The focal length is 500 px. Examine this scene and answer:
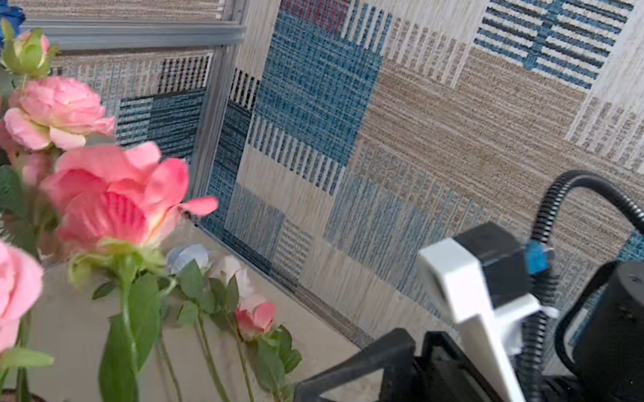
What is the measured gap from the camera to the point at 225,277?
0.83 m

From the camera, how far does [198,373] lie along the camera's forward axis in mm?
731

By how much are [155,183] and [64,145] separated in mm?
112

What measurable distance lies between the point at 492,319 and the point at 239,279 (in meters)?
0.64

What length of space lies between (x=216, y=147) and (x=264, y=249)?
0.22m

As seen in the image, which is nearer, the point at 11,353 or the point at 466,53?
the point at 11,353

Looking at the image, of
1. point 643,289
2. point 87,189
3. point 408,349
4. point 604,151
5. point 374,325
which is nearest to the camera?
point 87,189

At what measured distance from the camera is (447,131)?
0.76m

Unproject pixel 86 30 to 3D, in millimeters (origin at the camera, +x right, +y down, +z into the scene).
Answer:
(-303, -205, 610)

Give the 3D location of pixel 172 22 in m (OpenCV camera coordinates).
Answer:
(-0.231, -0.256, 0.735)

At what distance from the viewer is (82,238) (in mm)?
253

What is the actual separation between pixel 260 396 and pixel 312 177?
14.00 inches

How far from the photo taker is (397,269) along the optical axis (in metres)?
0.87

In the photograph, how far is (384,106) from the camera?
800mm

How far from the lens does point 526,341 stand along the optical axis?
0.915 feet

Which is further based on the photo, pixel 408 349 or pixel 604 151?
pixel 604 151

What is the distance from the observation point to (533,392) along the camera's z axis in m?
0.28

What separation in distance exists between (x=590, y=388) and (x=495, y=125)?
480 millimetres

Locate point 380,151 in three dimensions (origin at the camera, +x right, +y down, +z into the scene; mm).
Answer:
(93, -81, 827)

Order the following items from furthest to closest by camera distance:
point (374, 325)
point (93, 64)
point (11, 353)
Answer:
point (374, 325), point (93, 64), point (11, 353)

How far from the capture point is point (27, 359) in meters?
0.18

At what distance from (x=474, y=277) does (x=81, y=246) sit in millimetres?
198

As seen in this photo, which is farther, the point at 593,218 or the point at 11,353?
the point at 593,218
